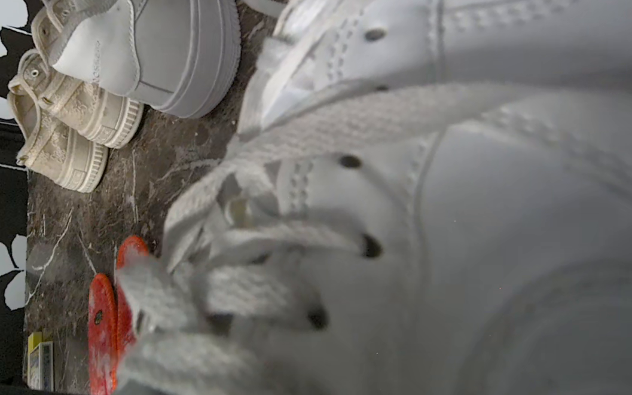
**i need the depth for pixel (208, 106)
Answer in cm. A rough figure will do. Just the number.**
27

**Could you figure out which of pixel (134, 219) and pixel (84, 254) is farther away?**
pixel (84, 254)

**Okay, pixel (450, 3) versus pixel (68, 332): which one's closer to the camera?**
pixel (450, 3)

**Give me the range from the camera to pixel (384, 12). Answer in cm. A rough figure will do. Just the number.**
9

